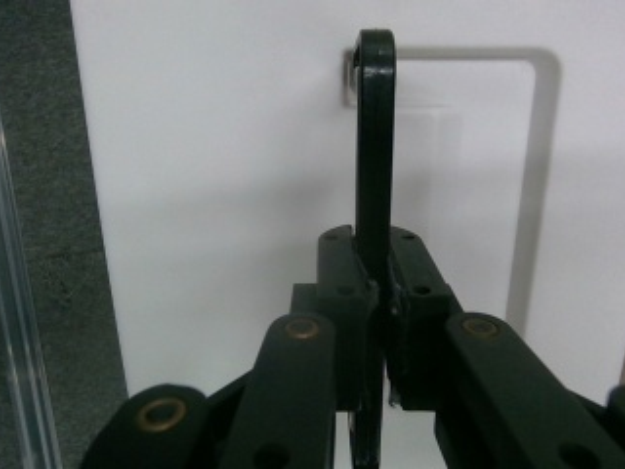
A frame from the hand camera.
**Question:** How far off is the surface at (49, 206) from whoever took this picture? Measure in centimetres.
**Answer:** 96.0

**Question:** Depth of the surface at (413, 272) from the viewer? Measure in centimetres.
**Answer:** 8.6

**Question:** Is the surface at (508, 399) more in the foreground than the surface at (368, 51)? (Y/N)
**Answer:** Y

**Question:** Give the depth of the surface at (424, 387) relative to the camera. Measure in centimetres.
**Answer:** 8.1

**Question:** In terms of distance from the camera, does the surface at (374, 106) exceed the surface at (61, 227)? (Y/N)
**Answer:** N

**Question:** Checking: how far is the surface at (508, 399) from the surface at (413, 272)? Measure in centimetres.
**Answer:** 3.4

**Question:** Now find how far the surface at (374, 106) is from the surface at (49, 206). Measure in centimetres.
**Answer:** 106.0

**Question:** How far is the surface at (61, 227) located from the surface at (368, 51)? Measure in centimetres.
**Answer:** 105.4

